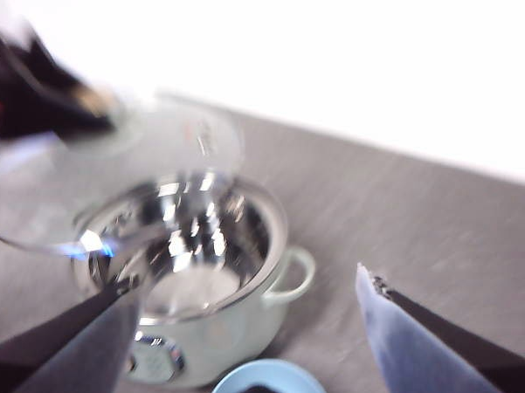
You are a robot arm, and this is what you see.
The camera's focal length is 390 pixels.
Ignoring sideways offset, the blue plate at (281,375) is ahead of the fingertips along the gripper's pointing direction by 20.1 cm.
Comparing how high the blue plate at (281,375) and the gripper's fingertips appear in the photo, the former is lower.
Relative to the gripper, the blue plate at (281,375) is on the right.
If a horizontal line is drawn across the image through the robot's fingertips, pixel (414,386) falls below it.
